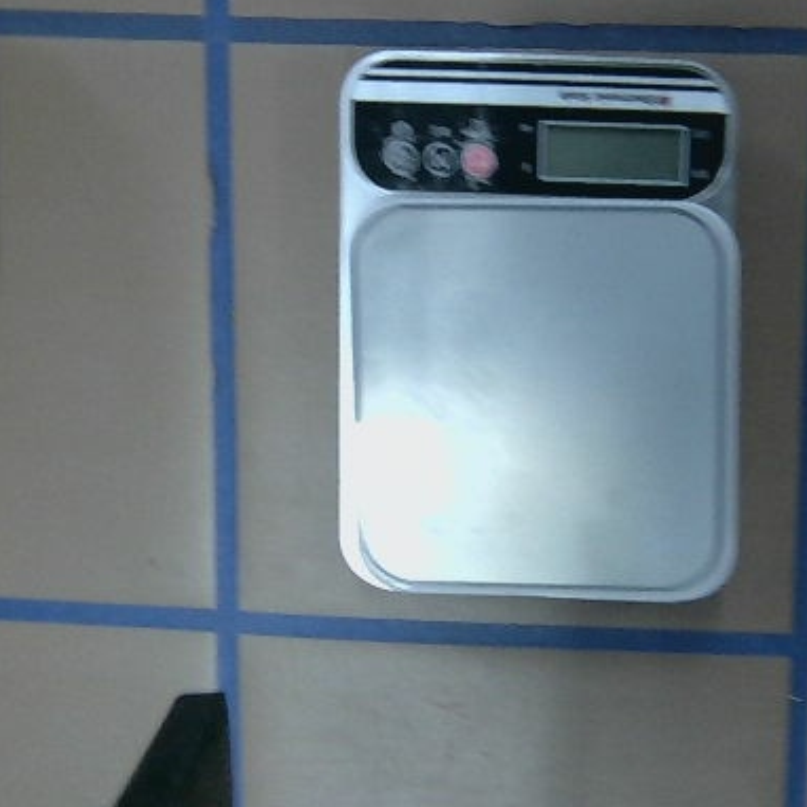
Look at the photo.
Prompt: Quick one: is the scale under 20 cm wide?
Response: yes

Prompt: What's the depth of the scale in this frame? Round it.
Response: 36 cm

